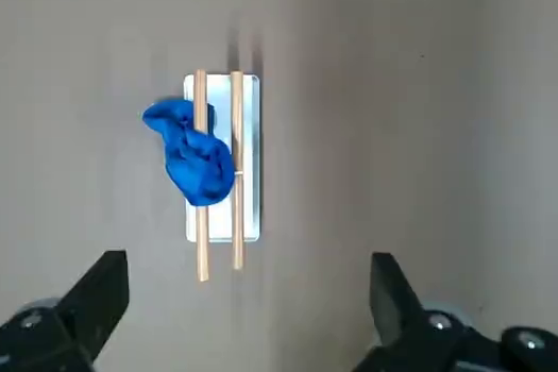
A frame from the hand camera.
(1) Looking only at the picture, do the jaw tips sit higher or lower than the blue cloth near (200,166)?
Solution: Lower
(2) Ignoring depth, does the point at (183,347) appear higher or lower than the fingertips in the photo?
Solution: Lower
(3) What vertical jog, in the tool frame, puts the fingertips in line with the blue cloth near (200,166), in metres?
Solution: 0.030 metres down
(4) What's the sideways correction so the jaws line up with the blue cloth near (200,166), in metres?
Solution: 0.075 metres to the left
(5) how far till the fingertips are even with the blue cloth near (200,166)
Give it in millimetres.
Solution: Roughly 284 millimetres
